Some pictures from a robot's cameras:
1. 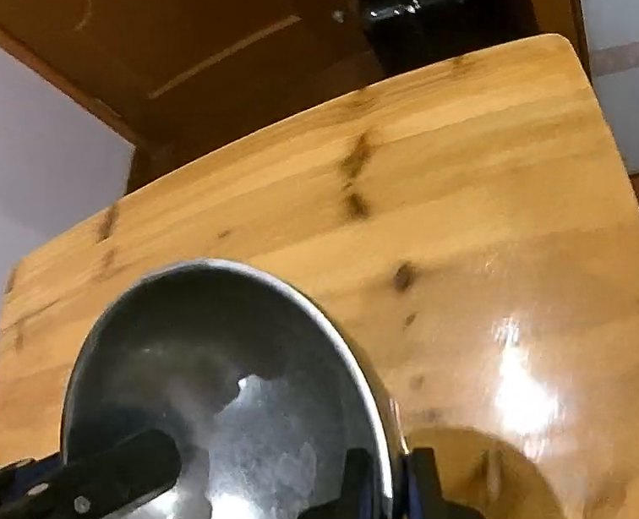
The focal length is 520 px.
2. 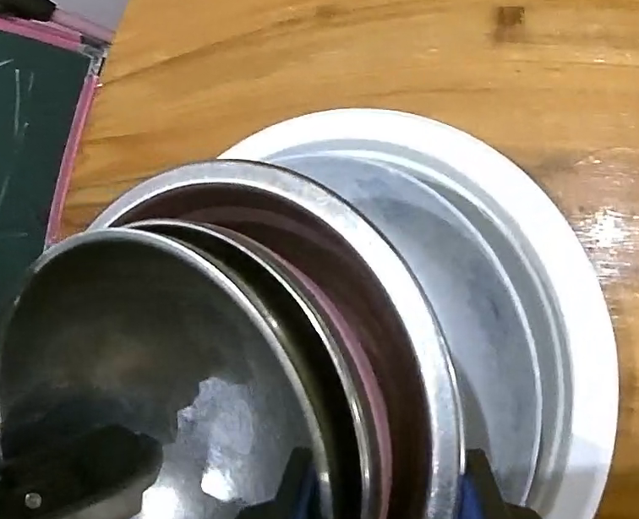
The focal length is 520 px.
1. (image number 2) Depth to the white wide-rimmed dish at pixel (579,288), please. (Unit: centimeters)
roughly 14.9 cm
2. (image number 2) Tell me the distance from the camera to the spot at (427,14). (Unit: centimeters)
roughly 22.4 cm
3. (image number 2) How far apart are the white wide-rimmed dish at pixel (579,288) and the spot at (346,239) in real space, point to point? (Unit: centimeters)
roughly 8.0 cm
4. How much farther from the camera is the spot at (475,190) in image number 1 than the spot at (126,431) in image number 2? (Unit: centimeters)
15.7 cm
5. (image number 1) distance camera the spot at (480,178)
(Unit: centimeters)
roughly 30.4 cm
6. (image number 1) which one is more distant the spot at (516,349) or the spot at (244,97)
the spot at (244,97)
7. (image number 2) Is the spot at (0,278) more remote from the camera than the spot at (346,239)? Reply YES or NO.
YES
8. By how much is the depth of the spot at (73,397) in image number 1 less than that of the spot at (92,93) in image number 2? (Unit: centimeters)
44.8 cm
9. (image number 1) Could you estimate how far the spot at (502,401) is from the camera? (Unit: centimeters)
roughly 24.5 cm
